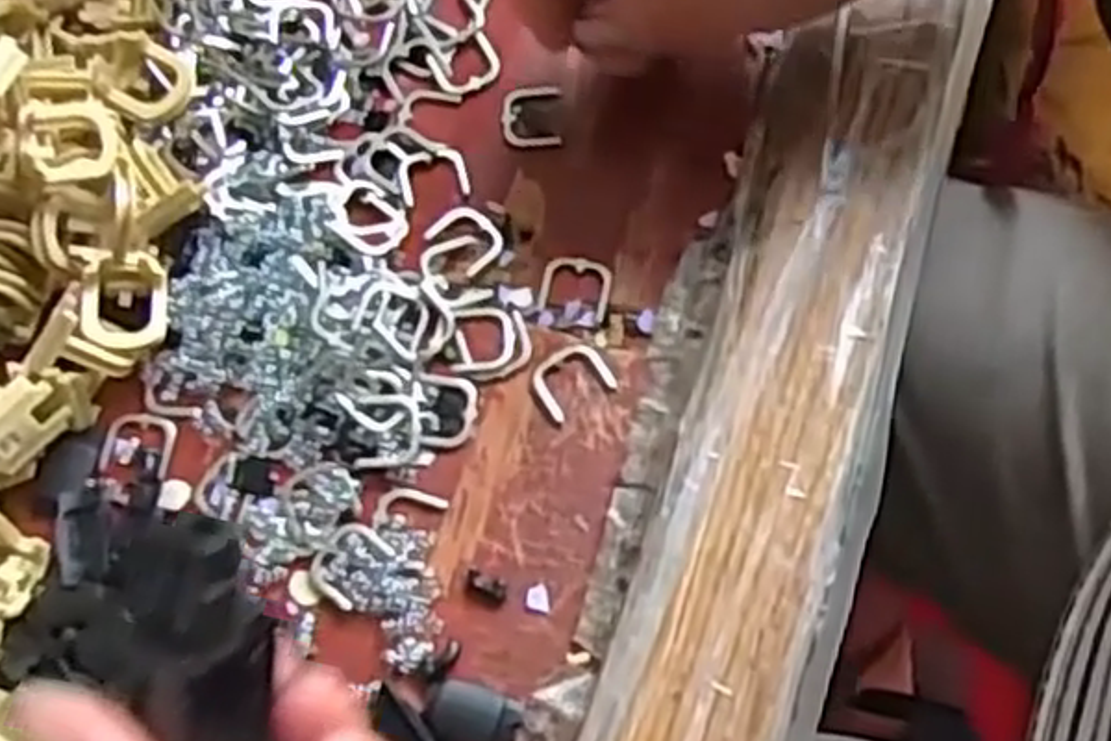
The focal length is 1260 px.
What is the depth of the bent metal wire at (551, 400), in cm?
32.7
